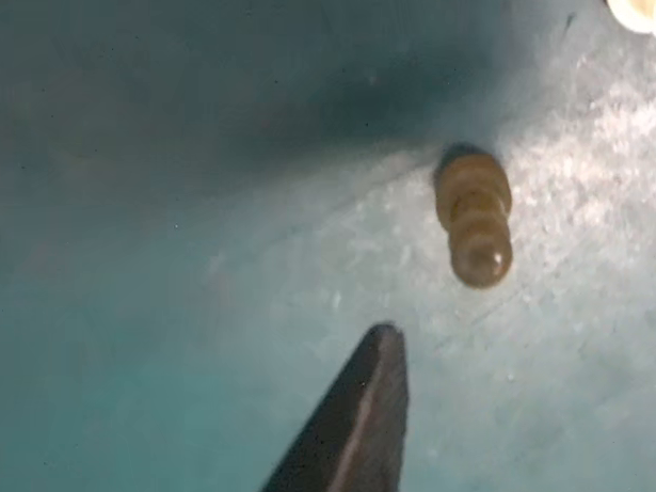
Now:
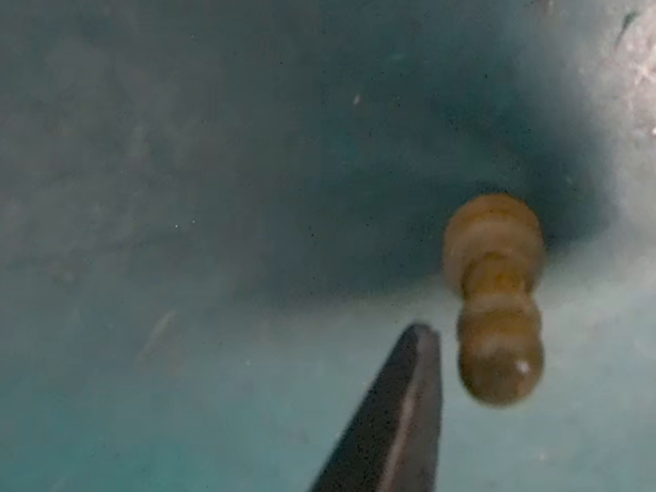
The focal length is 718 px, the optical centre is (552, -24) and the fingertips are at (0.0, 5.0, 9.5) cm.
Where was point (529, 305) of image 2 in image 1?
[502, 223]
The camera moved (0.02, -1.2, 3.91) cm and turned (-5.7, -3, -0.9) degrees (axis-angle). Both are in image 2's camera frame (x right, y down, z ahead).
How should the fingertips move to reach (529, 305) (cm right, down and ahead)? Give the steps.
Match in image 1: (502, 223)
Lens distortion: small
Corrected for the turn = (502, 223) rotated by (5.7, 3, 0.9) degrees = (537, 145)
Shift in y = 145 − 305 = -160 px
Pixels from centre = 145 − (-24) = 169 px
Depth = (focal length × move down − pixels from centre × move ahead) ÷ shift = (718 × (-1.2) − 169 × 3.91) ÷ (-160) = (-861.6 − 660.79) ÷ (-160) = -1522.39 ÷ (-160) = 9.5 cm
Right of the camera ≈ -0.3 cm
Down from the camera ≈ 4.1 cm
Offset = (right, down, depth) − fingertips = (-0.3, 4.1, 9.5) − (0.0, 5.0, 9.5) = (-0.3, -0.9, 0.0) cm
Between the fingers? yes
